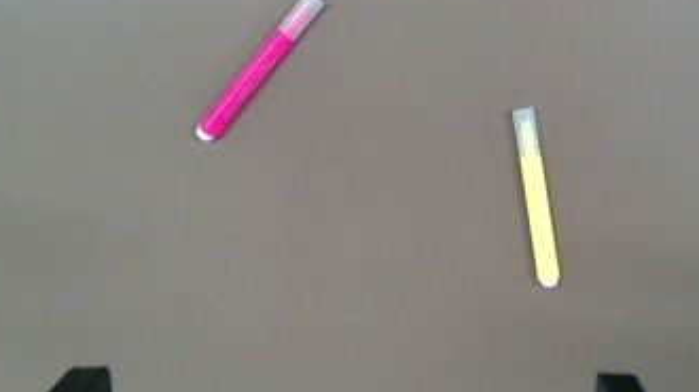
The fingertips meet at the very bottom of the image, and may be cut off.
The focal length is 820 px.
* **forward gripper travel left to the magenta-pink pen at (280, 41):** 0.432 meters
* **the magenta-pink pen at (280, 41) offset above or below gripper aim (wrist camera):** 0.047 meters up
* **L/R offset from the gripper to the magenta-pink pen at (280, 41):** 0.082 meters to the left
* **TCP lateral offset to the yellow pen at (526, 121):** 0.094 meters to the right
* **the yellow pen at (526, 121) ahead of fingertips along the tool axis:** 0.431 meters
